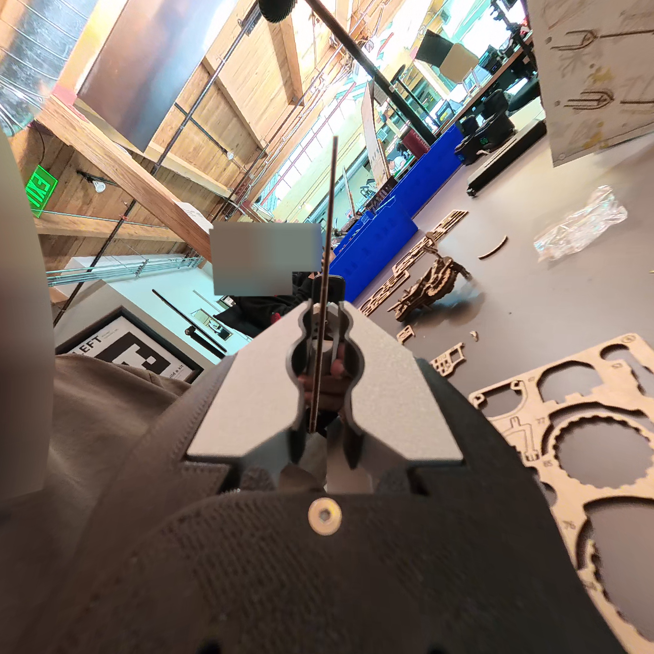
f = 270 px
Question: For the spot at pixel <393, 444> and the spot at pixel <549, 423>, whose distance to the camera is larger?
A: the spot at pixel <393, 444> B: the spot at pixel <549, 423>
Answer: B

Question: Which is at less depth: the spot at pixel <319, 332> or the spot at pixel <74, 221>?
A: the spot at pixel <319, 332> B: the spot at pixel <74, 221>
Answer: A

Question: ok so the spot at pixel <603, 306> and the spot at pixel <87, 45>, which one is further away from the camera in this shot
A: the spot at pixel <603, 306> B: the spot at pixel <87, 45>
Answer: B

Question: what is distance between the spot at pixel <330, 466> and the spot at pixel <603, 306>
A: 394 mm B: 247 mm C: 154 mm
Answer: B

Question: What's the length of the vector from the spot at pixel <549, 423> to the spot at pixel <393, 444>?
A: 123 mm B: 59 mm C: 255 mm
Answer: A

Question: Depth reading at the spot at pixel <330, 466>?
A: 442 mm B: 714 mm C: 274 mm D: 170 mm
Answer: C

